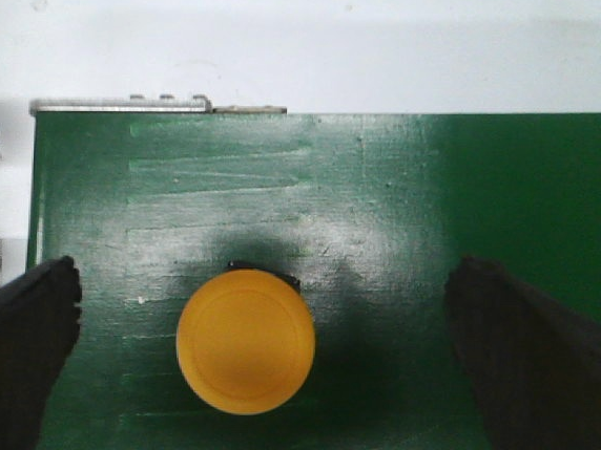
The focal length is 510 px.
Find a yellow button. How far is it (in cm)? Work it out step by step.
Location: (245, 337)
Edges: (245, 270), (245, 413)
Size in pixels = 413 - 270 = 143 px
True size ≈ 3.8 cm
Depth = focal length · true size / size in pixels = 510 · 3.8 / 143 = 13.6 cm
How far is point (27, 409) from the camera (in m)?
0.09
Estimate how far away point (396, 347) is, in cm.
21.0
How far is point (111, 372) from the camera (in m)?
0.21
